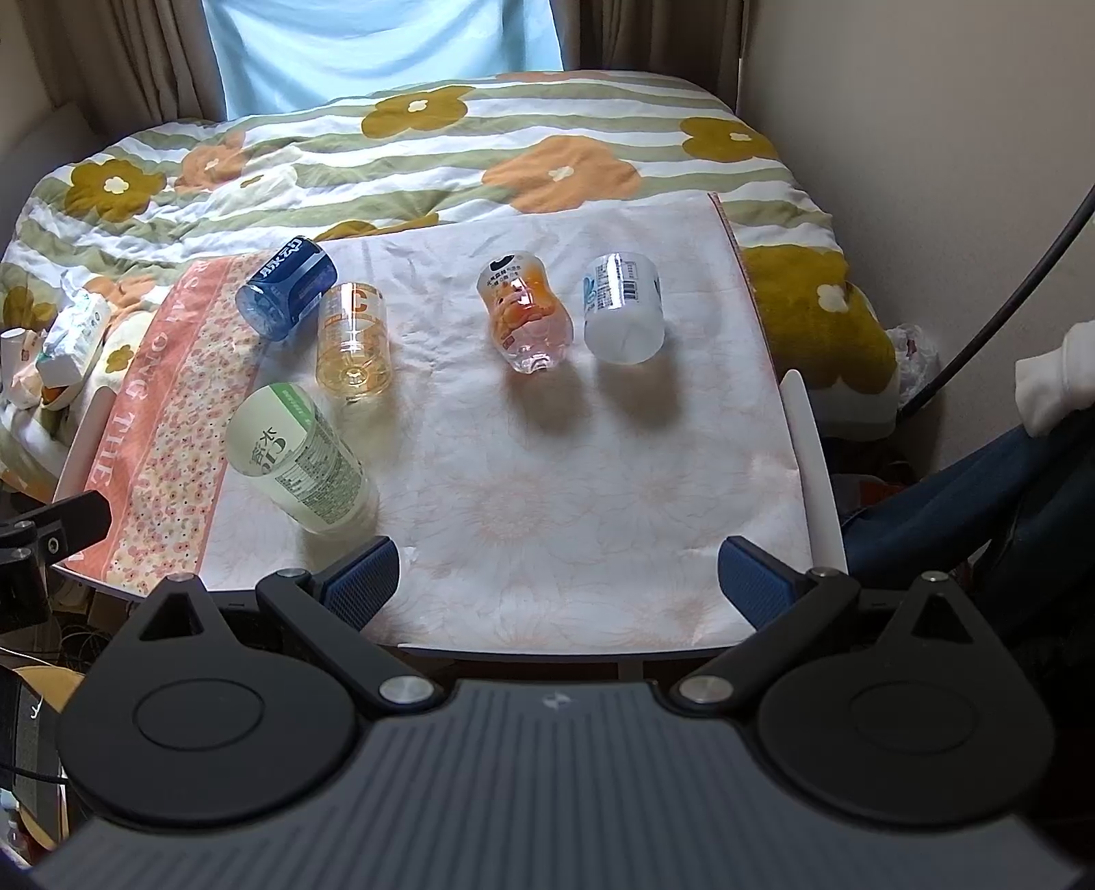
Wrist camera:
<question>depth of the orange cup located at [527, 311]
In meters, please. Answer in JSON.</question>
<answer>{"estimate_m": 0.355}</answer>
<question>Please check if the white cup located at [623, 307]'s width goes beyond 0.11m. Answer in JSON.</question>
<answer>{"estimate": false}</answer>
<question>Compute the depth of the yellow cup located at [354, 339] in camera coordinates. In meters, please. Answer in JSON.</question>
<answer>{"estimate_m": 0.353}</answer>
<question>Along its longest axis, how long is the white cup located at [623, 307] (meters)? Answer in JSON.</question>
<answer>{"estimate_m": 0.089}</answer>
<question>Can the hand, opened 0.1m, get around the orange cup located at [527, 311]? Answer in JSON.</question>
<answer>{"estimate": true}</answer>
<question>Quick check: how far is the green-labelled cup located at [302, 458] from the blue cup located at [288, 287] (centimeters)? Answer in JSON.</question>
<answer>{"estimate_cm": 22.0}</answer>
